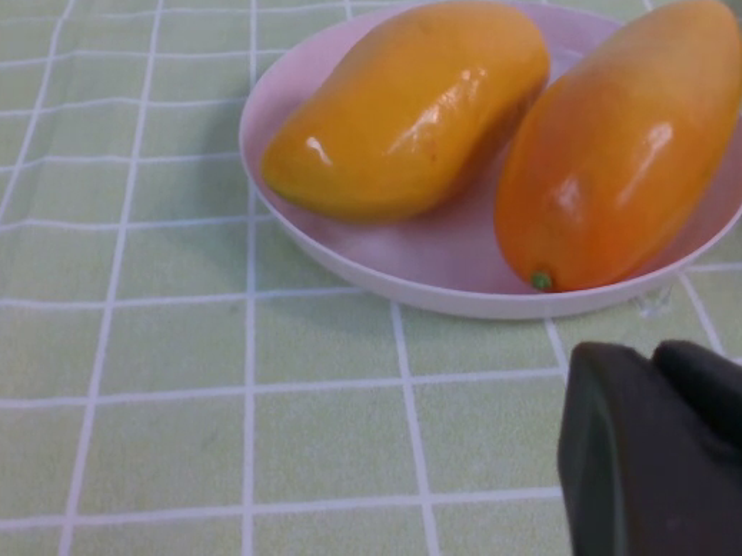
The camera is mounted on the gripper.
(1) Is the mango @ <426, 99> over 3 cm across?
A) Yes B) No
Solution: A)
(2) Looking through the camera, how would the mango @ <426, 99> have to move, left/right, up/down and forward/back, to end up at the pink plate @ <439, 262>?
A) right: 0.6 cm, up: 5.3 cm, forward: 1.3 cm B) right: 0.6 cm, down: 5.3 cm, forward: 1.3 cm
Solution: B)
